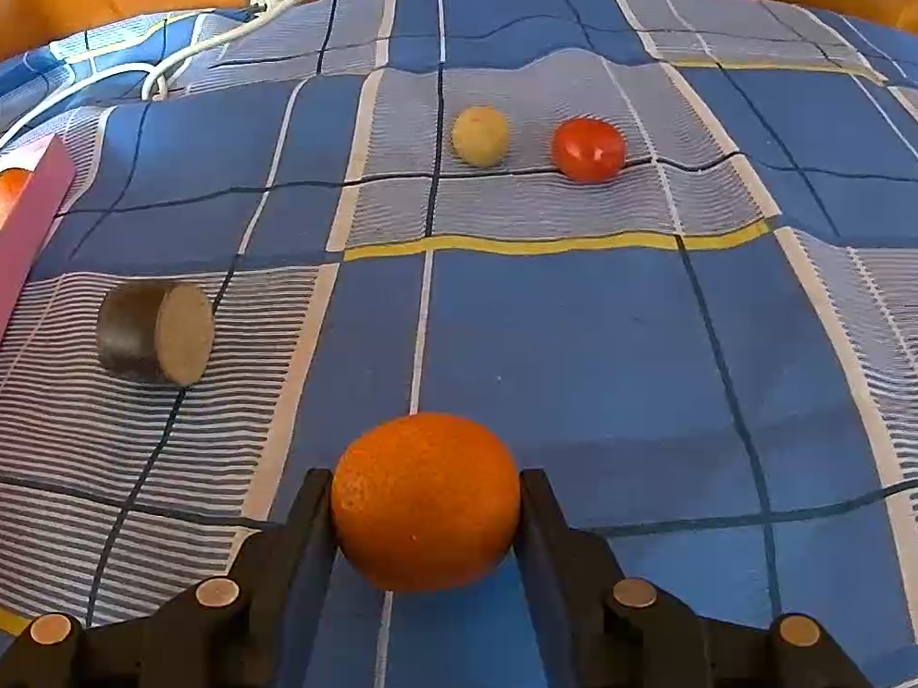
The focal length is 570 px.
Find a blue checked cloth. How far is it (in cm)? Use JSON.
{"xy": [852, 334], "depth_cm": 14.6}
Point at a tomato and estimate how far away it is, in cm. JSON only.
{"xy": [588, 148], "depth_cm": 20.9}
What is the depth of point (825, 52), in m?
0.281
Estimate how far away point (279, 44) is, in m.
0.357
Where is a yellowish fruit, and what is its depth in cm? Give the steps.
Pixel: (479, 135)
Edges: (449, 137), (509, 137)
Apparent size = 509 - 449 = 60 px
True size ≈ 2.6 cm
Depth = focal length * true size / apparent size = 570 * 2.6 / 60 = 24.7 cm
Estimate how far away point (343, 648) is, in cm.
11.6
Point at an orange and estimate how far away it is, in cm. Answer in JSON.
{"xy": [425, 500], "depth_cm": 9.8}
